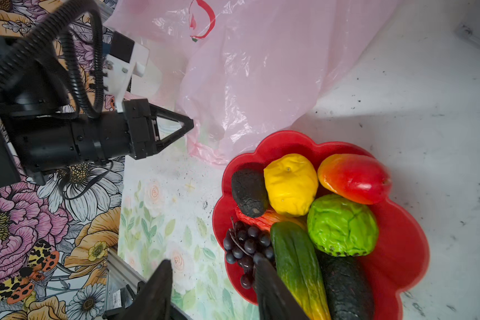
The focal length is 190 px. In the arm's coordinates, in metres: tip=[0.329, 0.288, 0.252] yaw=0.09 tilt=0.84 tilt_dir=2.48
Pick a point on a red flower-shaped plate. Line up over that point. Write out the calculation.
Red flower-shaped plate: at (408, 246)
Going straight down, the gripper lands at: (302, 211)
Error right in the image ≈ 0.095 m
Error up in the image ≈ -0.023 m
Image right, in the arm's axes = (cos(yaw), sin(yaw)) = (cos(0.09), sin(0.09)) = (0.996, 0.090)
Image up, in the arm's axes = (-sin(yaw), cos(yaw)) = (-0.090, 0.996)
Move = error right × image right + error up × image up = 0.095 × (0.996, 0.090) + (-0.023) × (-0.090, 0.996) = (0.097, -0.014) m
Target = tip + move = (0.329, 0.288) + (0.097, -0.014) = (0.426, 0.274) m
Length of the move = √(0.097² + (-0.014)²) = 0.098 m
Already lined up (within 0.02 m)? 0.098 ≥ 0.02, so no
